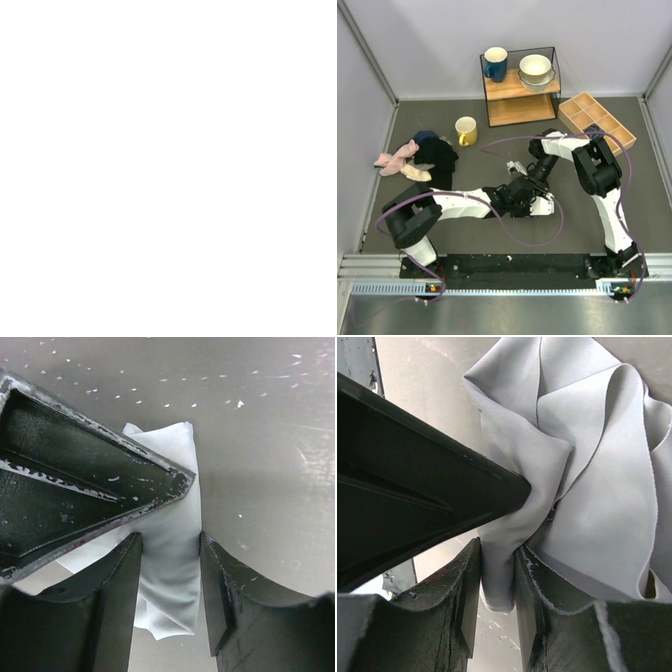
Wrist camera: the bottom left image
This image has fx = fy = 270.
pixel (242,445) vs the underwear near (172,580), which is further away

the underwear near (172,580)

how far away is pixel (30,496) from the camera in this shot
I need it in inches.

~3.6 inches

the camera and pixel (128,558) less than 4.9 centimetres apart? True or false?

false

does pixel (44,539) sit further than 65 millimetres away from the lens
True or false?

true

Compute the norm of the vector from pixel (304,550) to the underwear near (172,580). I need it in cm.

~7.1 centimetres

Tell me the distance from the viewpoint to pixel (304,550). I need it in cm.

~13.6 centimetres

